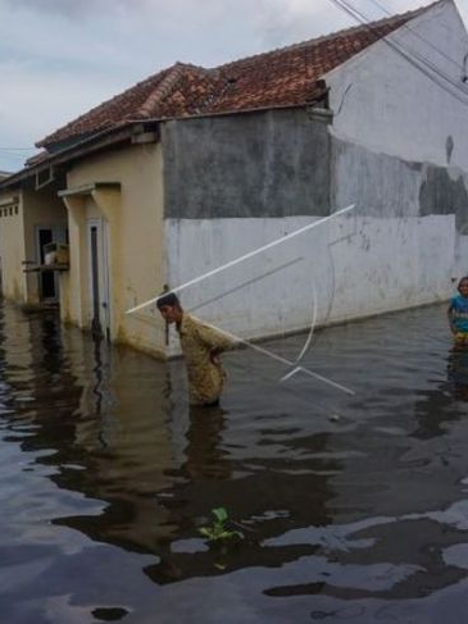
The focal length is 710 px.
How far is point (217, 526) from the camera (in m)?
4.770
